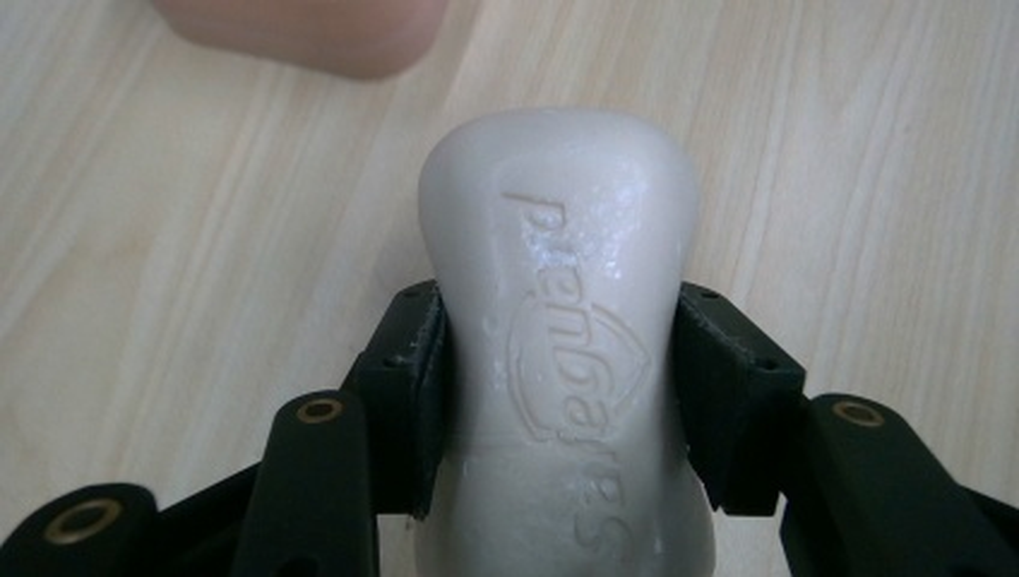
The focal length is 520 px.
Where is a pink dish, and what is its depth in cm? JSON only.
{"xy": [299, 32], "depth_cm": 13.5}
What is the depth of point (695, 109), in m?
0.145
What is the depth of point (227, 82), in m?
0.151
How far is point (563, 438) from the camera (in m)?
0.069
